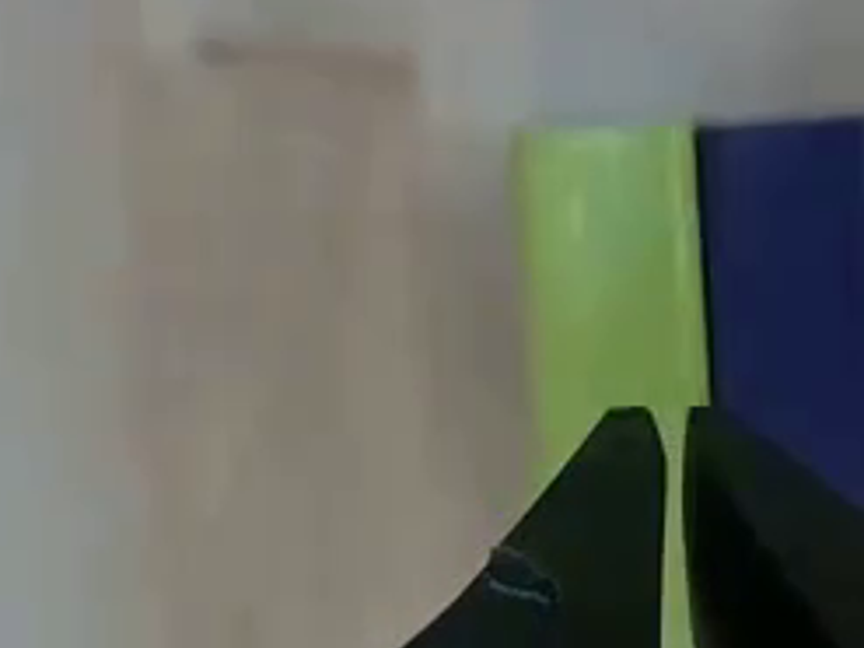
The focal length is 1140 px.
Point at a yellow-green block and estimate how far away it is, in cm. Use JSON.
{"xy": [606, 176], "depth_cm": 14.7}
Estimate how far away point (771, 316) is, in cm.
15.0
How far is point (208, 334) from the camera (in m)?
0.171
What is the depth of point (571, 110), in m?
0.160
